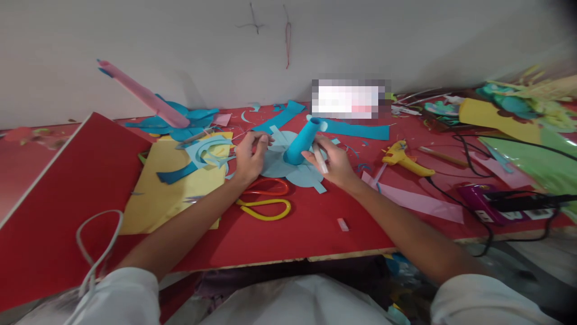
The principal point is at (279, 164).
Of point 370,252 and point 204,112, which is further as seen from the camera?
point 204,112

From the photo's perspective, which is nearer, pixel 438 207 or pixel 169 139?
pixel 438 207

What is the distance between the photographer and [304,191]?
1.086ft

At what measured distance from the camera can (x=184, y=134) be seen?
44.4 centimetres

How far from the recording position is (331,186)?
32.9 cm

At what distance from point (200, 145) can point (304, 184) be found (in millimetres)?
325

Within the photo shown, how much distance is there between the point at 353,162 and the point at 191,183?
420 millimetres

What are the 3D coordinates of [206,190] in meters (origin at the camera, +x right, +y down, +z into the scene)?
(-0.178, 0.085, 0.347)

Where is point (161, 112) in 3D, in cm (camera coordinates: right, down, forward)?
(-31.7, -18.2, 38.2)

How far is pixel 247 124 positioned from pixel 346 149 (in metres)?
0.32

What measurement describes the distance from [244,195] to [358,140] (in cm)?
37.1

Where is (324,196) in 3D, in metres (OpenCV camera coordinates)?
(0.101, 0.097, 0.323)

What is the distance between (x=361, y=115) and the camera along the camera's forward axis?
59.2 cm

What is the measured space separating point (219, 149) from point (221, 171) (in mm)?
89

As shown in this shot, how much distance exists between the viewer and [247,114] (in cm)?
48.4

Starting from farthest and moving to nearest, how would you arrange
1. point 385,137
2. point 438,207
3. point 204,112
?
point 204,112, point 385,137, point 438,207

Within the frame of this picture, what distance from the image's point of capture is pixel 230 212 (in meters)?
0.31

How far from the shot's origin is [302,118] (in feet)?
1.53

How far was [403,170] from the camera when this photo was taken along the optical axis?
0.36 meters

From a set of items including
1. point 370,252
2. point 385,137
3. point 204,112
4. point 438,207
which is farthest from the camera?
point 204,112

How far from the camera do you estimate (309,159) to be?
0.890ft

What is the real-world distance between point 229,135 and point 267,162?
0.18 metres
